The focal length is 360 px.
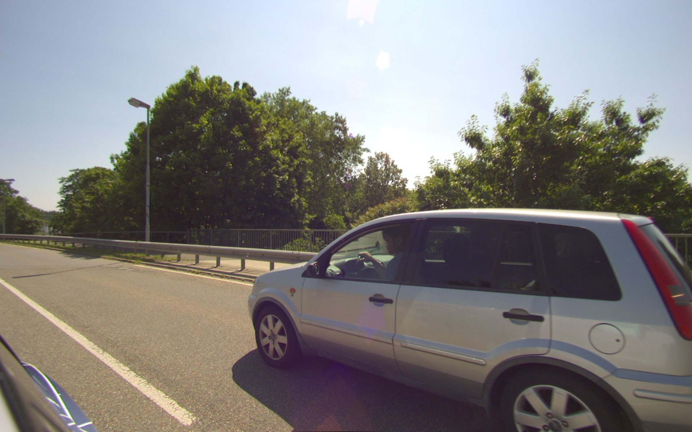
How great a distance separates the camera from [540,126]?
10.8m

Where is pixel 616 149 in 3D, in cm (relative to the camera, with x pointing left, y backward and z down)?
(-867, -1129, -199)

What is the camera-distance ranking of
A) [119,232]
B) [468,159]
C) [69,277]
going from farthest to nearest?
[119,232], [468,159], [69,277]

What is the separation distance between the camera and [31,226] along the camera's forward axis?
53.8m

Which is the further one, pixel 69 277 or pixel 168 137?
pixel 168 137

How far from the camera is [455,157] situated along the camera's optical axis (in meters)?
14.5

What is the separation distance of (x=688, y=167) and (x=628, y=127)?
2.85 m

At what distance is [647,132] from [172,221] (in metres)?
23.9

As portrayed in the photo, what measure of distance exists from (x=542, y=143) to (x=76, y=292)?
1246 centimetres

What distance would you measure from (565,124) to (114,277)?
47.6 feet

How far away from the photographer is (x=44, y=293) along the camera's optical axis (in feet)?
25.4

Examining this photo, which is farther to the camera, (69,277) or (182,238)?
(182,238)

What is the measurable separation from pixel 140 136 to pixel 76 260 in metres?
10.4

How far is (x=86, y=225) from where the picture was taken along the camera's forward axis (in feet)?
109

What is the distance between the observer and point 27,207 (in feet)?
185

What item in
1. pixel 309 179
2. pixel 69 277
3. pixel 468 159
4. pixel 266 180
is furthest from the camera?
pixel 309 179

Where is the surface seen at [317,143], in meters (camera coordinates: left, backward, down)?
(2.48, -38.34, -7.37)

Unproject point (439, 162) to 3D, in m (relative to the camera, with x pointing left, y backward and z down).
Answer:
(-3.58, -13.06, -1.85)

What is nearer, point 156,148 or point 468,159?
point 468,159

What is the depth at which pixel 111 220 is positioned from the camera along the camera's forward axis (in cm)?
3090

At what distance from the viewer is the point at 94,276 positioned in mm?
10295

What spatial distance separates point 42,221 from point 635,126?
6935cm

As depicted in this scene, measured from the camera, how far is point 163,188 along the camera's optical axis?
20.8m
